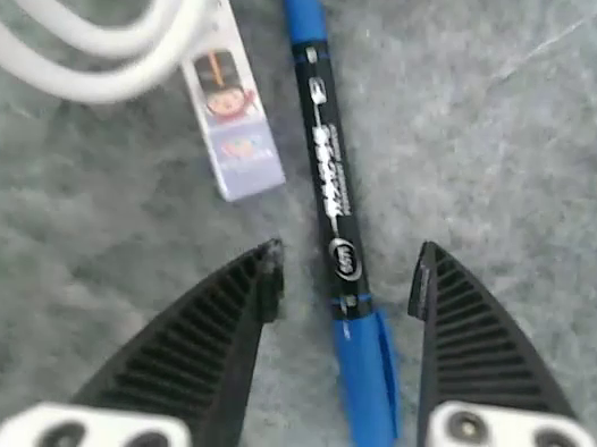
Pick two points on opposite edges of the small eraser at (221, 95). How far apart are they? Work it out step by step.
Actual span: about 1.7 cm
Opposite edges: (193, 105), (255, 85)
Apparent span = sqrt((255 - 193)^2 + (105 - 85)^2) = 65 px
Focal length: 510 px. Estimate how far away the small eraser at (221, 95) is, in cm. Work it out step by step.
Depth = focal length * actual span / apparent span = 510 * 1.7 / 65 = 13.3 cm
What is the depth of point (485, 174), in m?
0.151
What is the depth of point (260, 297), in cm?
11.8
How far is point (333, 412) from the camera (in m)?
0.144
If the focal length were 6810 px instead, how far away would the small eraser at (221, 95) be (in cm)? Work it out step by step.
Depth = focal length * actual span / apparent span = 6810 * 1.7 / 65 = 178.1 cm
